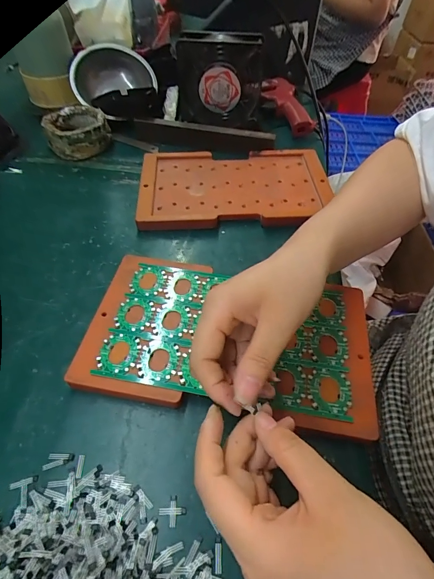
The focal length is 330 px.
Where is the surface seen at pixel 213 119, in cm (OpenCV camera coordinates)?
(-0.5, -26.4, 51.1)

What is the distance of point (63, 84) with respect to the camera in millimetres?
520

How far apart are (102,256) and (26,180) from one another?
19.0cm

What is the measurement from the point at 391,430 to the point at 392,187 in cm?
21.0

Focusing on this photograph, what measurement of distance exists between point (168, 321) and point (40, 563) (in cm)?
17.5

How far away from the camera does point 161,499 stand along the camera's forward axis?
22.4 centimetres

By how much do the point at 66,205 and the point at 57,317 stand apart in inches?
6.39

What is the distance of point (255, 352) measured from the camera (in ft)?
0.654

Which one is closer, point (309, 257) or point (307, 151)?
point (309, 257)

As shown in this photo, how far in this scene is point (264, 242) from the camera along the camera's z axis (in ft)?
1.235

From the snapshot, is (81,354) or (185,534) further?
(81,354)

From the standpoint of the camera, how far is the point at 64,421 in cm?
25.3

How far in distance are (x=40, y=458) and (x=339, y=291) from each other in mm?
281

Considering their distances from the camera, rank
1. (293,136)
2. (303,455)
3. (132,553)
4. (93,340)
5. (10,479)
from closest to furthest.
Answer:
(303,455) < (132,553) < (10,479) < (93,340) < (293,136)

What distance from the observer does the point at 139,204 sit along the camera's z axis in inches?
15.04

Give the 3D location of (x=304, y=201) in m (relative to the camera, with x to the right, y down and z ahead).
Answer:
(0.107, -0.109, 0.407)

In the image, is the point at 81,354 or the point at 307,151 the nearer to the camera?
the point at 81,354

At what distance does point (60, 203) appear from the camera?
405 millimetres

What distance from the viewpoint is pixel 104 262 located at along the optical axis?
1.158 ft

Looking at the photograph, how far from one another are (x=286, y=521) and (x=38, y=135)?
55.8 cm

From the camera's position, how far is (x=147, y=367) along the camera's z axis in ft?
0.870

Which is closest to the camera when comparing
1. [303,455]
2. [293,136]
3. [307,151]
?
[303,455]

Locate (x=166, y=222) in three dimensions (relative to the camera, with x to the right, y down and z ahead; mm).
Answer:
(-58, -77, 376)
